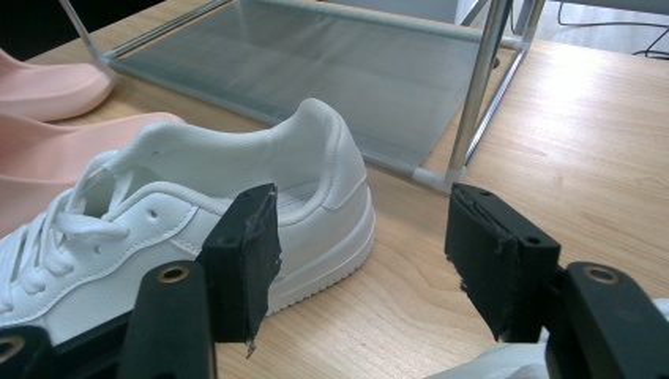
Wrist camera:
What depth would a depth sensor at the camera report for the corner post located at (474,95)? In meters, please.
Roughly 0.202 m.
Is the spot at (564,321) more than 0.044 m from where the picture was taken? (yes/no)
yes
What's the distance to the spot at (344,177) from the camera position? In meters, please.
The depth is 0.178 m.
